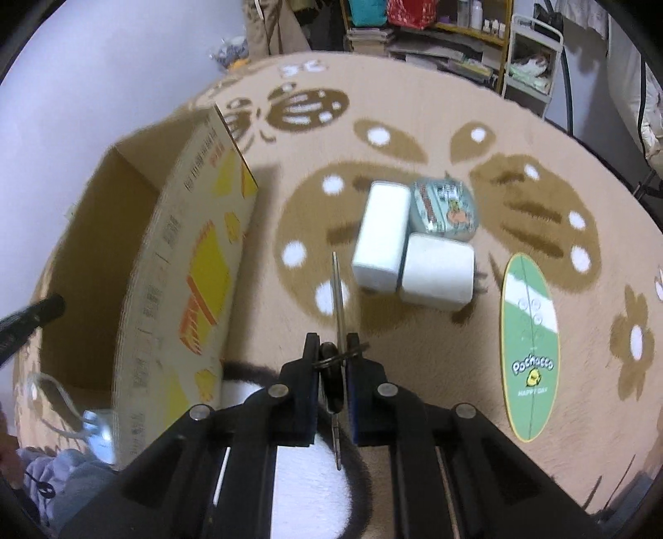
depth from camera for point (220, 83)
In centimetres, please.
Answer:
46.0 centimetres
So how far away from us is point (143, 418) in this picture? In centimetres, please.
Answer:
9.2 centimetres
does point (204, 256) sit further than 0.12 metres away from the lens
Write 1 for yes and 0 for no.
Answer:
1
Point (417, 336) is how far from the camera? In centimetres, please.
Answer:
17.0 centimetres
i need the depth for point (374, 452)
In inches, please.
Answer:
5.6 inches
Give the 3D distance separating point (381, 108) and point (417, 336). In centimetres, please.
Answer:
27.0 centimetres
